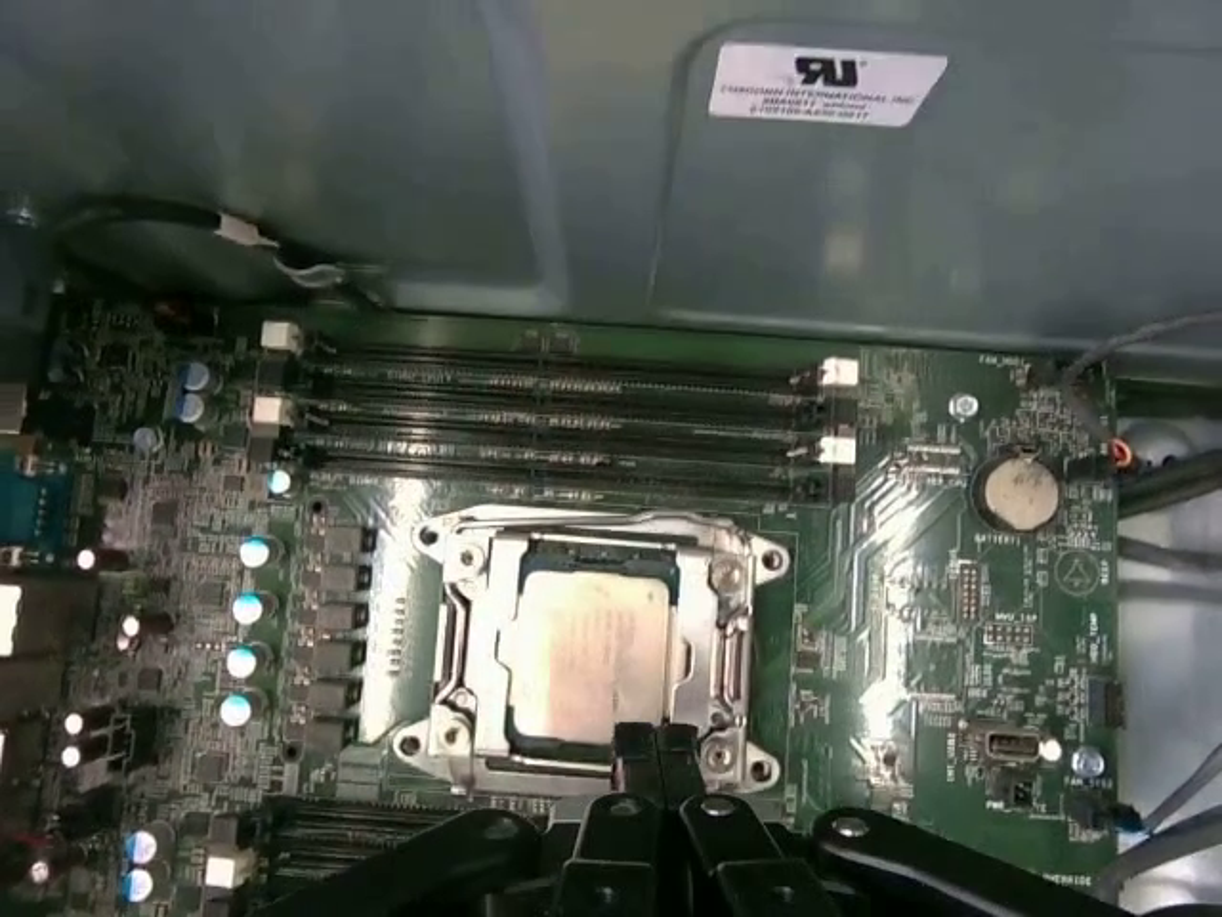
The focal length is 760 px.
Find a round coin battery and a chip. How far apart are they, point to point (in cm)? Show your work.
Round coin battery: pixel (1012, 493), depth ≈ 20.3 cm
Chip: pixel (587, 660), depth ≈ 19.7 cm
Offset in the image plane ≈ 12.3 cm
Depth offset = 20.3 - 19.7 = 0.6 cm
Straight-line distance = √(offset in the image plane² + depth offset²) = √(12.3² + 0.6²) = 12.3 cm
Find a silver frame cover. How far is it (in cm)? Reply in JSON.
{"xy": [737, 574], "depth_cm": 20.1}
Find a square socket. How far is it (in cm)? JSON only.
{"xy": [445, 660], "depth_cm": 20.0}
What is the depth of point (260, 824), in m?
0.187
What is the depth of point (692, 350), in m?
0.212
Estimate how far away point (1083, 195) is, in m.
0.130
